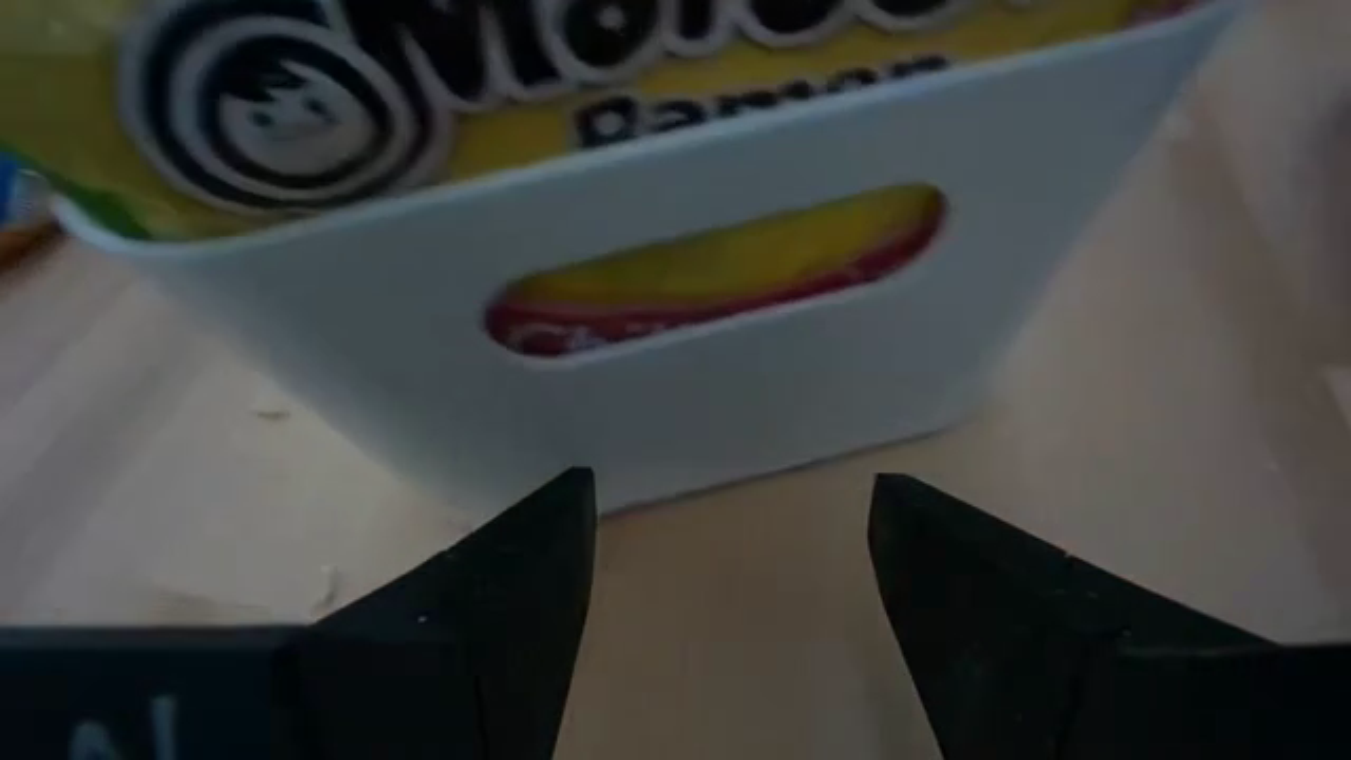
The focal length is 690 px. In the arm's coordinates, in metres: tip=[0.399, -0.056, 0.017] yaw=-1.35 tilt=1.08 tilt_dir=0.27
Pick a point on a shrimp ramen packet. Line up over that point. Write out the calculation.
Shrimp ramen packet: pixel (218, 117)
Spot straight below the gripper: (744, 505)
Error right in the image: about -0.037 m
Error up in the image: about -0.011 m (measured parallel to the ground, though from here the point appears above the landing spot)
Image right, in the arm's axes = (cos(yaw), sin(yaw)) = (cos(-1.35), sin(-1.35)) = (0.219, -0.976)
Image up, in the arm's axes = (-sin(yaw), cos(yaw)) = (0.976, 0.219)
Move = error right * image right + error up * image up = -0.037 * (0.219, -0.976) + (-0.011) * (0.976, 0.219) = (-0.019, 0.034) m
Goal = tip + move = (0.399, -0.056) + (-0.019, 0.034) = (0.380, -0.022) m
Distance to move = sqrt((-0.019)^2 + 0.034^2) = 0.039 m
Lined up already (within 0.02 m)? 0.039 >= 0.02, so no
